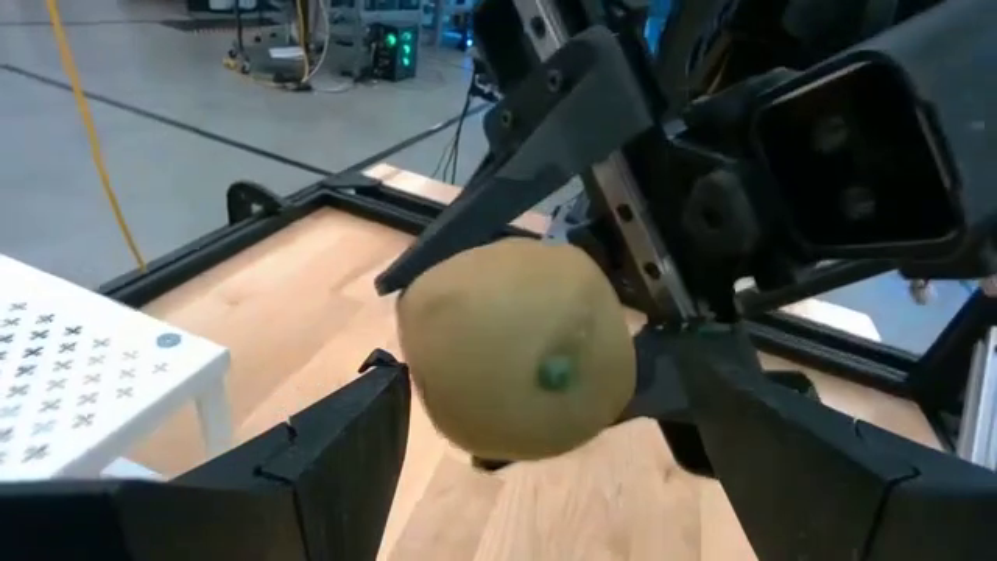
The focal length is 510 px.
| the fruit at pixel (514, 334) distance to camera | 8.8 centimetres |
| TCP lateral offset to the fruit at pixel (514, 334) | left 0.8 centimetres |
